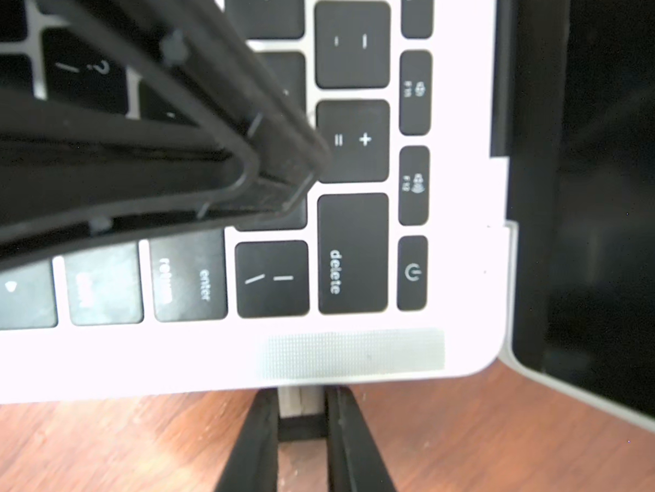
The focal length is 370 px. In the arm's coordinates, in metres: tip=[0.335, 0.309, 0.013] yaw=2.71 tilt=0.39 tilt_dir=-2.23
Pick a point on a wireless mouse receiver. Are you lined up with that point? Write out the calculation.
Wireless mouse receiver: at (301, 416)
Spot straight below the gripper: (315, 414)
Offset right in the picture ≈ -0.004 m
Offset up in the picture ≈ 0.000 m
Picture right, in the arm's axes = (cos(yaw), sin(yaw)) = (cos(2.71), sin(2.71)) = (-0.908, 0.418)
Picture up, in the arm's axes = (-sin(yaw), cos(yaw)) = (-0.418, -0.908)
Move = offset right * picture right + offset up * picture up = -0.004 * (-0.908, 0.418) + 0.000 * (-0.418, -0.908) = (0.004, -0.002) m
Goal = tip + move = (0.335, 0.309) + (0.004, -0.002) = (0.339, 0.307) m
Distance to move = sqrt(0.004^2 + (-0.002)^2) = 0.004 m
Lined up (within 0.02 m)? 0.004 < 0.02, so yes
